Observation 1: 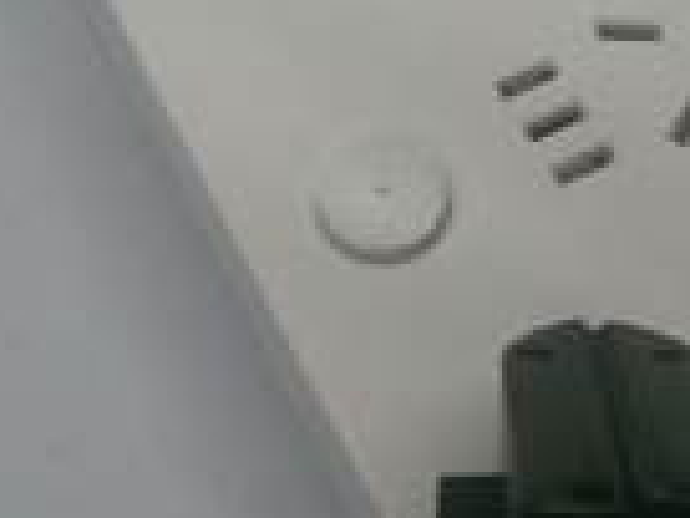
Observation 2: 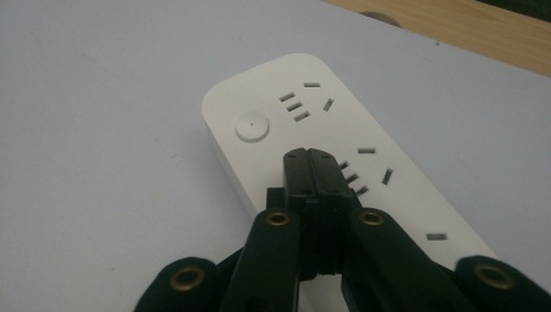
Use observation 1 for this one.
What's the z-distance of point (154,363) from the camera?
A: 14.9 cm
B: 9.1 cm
A

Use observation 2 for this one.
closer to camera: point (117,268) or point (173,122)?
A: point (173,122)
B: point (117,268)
B

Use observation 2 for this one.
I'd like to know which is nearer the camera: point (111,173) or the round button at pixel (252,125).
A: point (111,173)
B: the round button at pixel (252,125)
B

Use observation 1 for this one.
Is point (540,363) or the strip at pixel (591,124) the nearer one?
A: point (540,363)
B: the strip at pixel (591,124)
A

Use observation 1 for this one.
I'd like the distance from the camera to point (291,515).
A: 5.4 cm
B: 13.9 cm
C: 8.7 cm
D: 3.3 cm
B

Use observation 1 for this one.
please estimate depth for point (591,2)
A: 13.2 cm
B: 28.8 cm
A

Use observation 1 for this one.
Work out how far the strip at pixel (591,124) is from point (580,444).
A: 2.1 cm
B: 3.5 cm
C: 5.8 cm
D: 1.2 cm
C

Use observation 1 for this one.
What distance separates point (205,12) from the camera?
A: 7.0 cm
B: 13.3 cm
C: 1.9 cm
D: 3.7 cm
B

